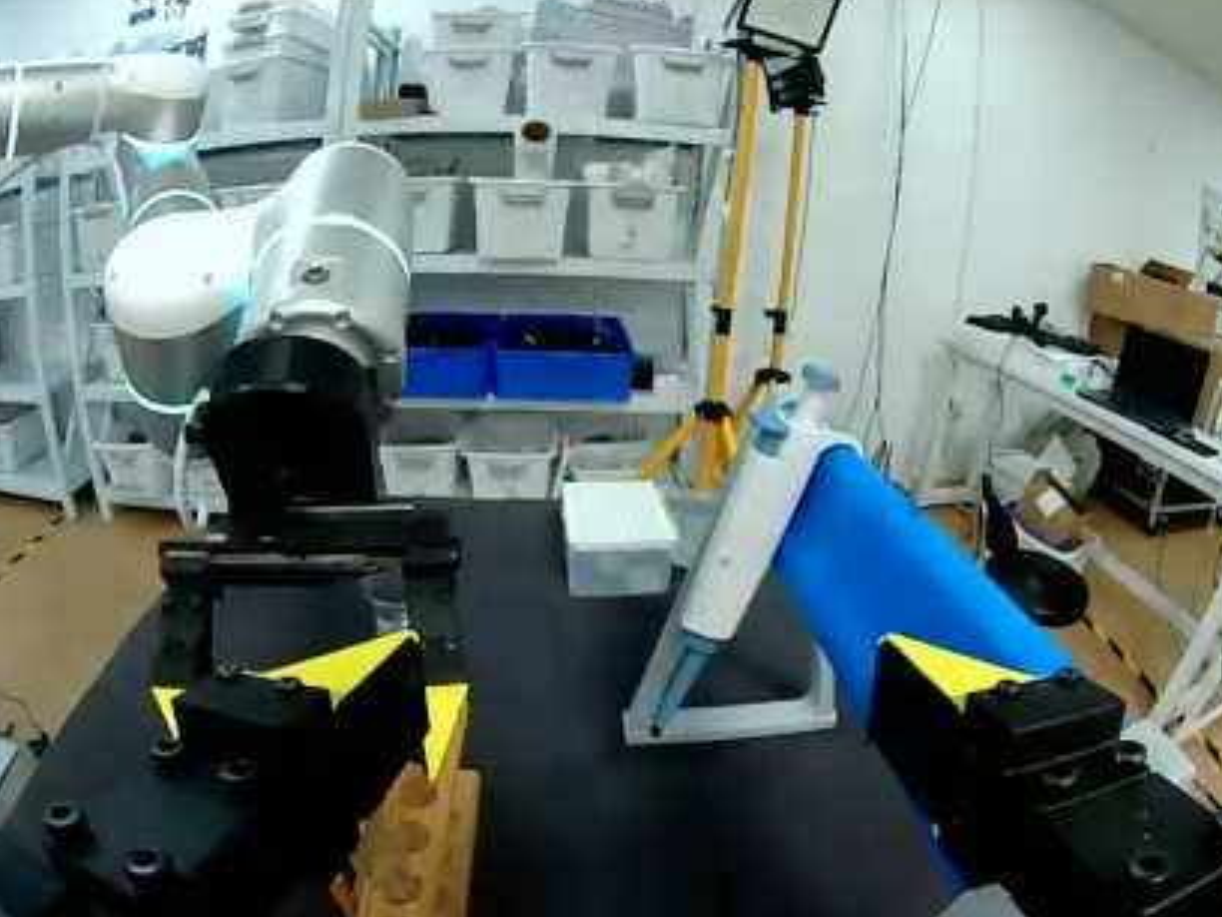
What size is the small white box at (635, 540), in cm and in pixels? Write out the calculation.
Actual size ~ 10.2 cm
Edges: (567, 540), (675, 540)
Apparent size = 675 - 567 = 108 px
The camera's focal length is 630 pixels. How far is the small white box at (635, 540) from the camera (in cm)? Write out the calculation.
Depth = focal length * actual size / apparent size = 630 * 10.2 / 108 = 59.5 cm
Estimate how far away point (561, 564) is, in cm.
65.4
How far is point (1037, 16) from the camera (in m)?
2.198
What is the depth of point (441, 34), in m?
1.589
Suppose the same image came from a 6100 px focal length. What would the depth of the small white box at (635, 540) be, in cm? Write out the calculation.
Depth = focal length * actual size / apparent size = 6100 * 10.2 / 108 = 576.1 cm
